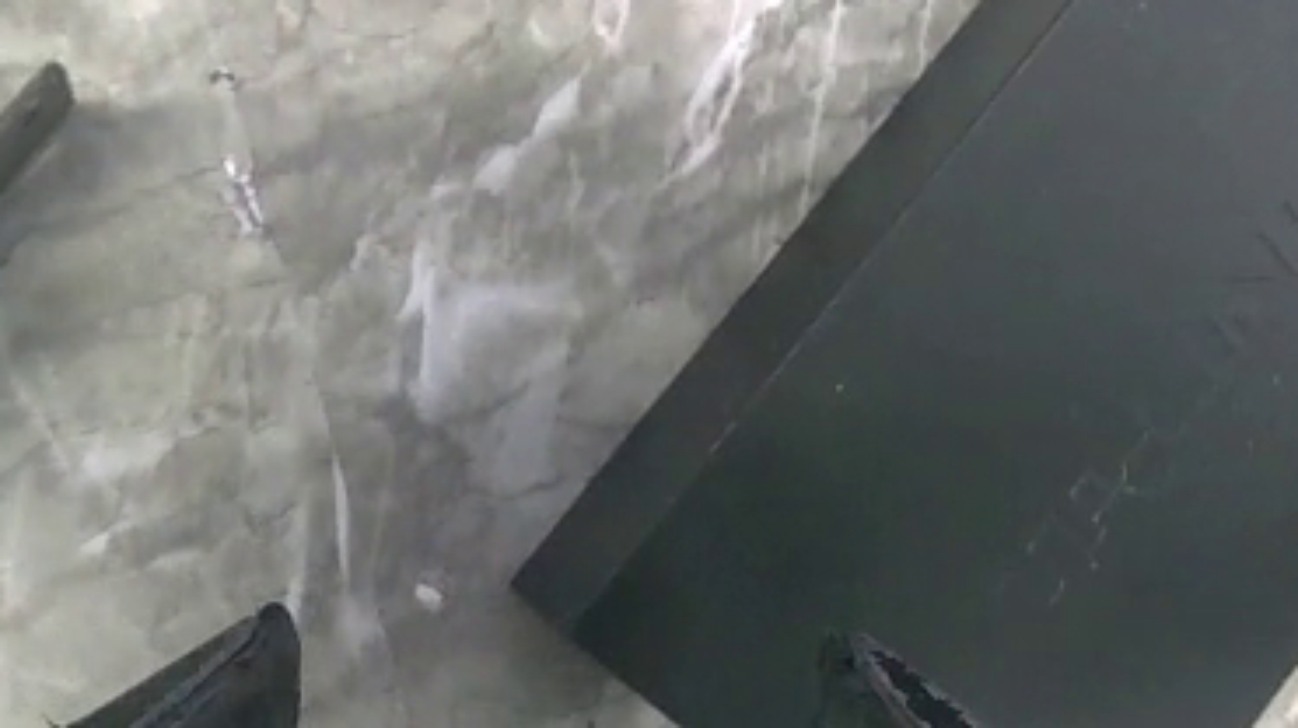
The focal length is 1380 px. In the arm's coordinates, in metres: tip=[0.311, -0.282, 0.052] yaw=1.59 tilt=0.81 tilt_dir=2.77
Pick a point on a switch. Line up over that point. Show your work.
Switch: pixel (1103, 309)
Going straight down, the gripper lands at: (459, 583)
Error right in the image ≈ 0.081 m
Error up in the image ≈ 0.037 m
Image right, in the arm's axes = (cos(yaw), sin(yaw)) = (cos(1.59), sin(1.59)) = (-0.019, 1.000)
Image up, in the arm's axes = (-sin(yaw), cos(yaw)) = (-1.000, -0.019)
Move = error right · image right + error up · image up = 0.081 · (-0.019, 1.000) + 0.037 · (-1.000, -0.019) = (-0.039, 0.080) m
New position = tip + move = (0.311, -0.282) + (-0.039, 0.080) = (0.272, -0.202) m
Distance to move = √((-0.039)² + 0.080²) = 0.089 m
Lined up before the move (within 0.02 m)? 0.089 ≥ 0.02, so no
